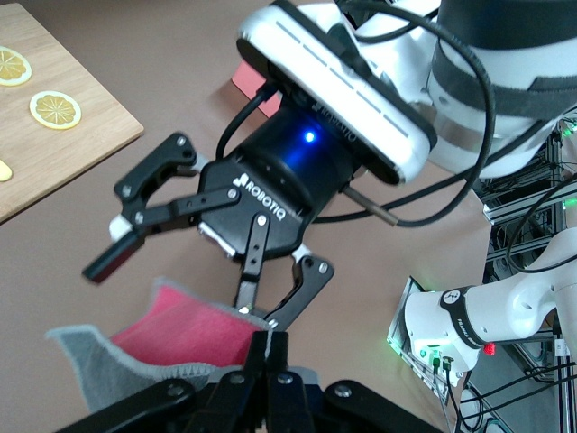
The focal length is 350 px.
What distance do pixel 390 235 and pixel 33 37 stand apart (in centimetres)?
79.1

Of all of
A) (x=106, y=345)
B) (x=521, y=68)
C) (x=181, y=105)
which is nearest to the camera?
(x=106, y=345)

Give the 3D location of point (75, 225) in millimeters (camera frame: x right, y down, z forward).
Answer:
(-288, 6, 462)

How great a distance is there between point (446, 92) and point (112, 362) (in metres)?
0.244

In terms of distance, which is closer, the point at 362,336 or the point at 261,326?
the point at 261,326

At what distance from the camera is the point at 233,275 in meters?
0.578

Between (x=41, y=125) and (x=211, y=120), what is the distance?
0.277m

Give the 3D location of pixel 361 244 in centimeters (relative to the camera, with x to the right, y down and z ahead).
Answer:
(16.0, 5.4, 80.3)

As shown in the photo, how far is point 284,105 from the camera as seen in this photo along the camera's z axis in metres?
0.234

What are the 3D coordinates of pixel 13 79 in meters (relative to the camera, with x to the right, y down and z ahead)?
(-0.372, -0.189, 0.466)

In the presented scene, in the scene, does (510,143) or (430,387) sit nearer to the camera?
(510,143)

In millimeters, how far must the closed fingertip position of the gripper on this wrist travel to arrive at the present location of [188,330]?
43

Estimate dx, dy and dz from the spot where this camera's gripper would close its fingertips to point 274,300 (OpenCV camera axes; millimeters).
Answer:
(-19, 78, 445)

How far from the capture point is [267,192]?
0.227m

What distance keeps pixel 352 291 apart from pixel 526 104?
57.2cm

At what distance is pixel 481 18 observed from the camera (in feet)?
0.591

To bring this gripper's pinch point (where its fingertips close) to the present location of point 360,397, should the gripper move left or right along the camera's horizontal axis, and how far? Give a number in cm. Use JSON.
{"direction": "right", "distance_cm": 3.1}

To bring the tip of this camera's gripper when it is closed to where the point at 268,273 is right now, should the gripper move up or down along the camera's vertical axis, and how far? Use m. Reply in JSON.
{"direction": "down", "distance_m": 0.032}

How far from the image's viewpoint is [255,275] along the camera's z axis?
21.3 cm

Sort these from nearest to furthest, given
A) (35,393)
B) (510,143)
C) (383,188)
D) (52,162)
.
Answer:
(510,143)
(35,393)
(52,162)
(383,188)

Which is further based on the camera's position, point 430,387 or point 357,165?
point 430,387

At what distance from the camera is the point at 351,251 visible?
77.3 centimetres

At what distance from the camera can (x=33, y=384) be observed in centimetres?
38.4

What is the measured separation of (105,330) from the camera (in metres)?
0.442

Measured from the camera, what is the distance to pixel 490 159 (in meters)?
0.253

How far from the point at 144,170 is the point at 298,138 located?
100 millimetres

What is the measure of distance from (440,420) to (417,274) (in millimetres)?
330
